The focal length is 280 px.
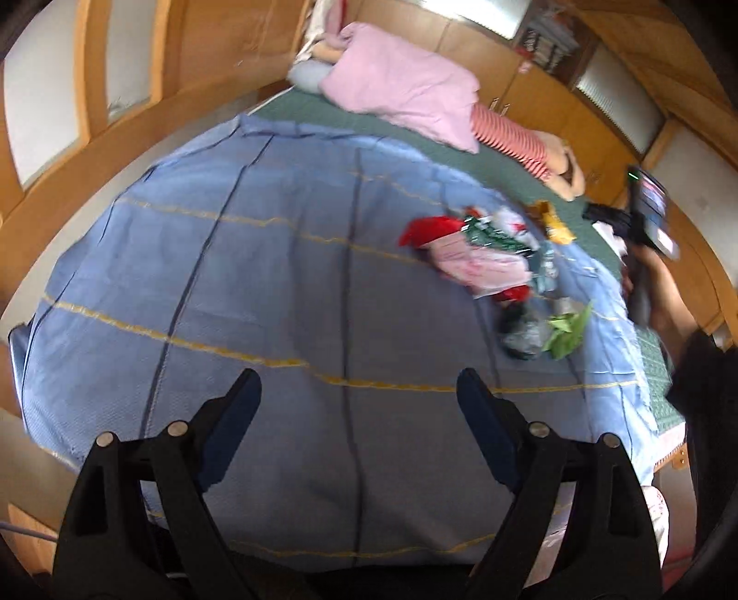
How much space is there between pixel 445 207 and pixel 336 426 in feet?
1.269

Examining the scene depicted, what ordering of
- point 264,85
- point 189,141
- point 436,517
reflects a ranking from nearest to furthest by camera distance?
point 436,517 → point 189,141 → point 264,85

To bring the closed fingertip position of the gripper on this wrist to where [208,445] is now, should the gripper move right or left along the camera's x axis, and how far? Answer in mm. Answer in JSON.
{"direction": "left", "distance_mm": 42}

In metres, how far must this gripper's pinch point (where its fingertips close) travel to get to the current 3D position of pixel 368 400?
0.100

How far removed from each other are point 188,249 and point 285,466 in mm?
221

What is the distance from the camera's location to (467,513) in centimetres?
17.5

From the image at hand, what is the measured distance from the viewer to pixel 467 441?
0.711 feet

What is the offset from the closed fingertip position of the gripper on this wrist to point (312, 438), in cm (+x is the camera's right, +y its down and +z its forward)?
(-3.3, 6.8, 5.5)

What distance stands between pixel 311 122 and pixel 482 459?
2.164 ft

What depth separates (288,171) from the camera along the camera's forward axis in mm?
373

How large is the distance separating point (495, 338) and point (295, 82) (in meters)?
0.870

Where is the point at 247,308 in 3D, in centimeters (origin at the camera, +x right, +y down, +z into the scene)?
(-9.5, 1.0, 23.3)

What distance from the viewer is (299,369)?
21.5 centimetres

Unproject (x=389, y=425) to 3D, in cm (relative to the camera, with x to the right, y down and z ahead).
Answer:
(2.6, 10.2, 20.9)

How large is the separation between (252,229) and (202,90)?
33.7 cm

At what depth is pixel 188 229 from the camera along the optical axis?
26.4cm

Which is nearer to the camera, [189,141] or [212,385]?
[212,385]

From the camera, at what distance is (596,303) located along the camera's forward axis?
0.437 m

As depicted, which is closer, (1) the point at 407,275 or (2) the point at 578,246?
(1) the point at 407,275

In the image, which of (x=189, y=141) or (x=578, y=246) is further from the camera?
(x=578, y=246)

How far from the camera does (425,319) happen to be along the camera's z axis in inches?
11.26

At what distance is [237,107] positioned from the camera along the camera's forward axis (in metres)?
0.496

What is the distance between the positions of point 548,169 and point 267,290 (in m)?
1.148

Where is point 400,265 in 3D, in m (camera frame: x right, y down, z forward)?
(0.049, -0.037, 0.322)

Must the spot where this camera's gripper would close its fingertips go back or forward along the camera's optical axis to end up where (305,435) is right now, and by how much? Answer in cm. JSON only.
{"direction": "forward", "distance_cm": 5.5}

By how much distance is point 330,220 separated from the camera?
33.2cm

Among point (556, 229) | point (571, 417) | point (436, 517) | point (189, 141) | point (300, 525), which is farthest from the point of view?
point (556, 229)
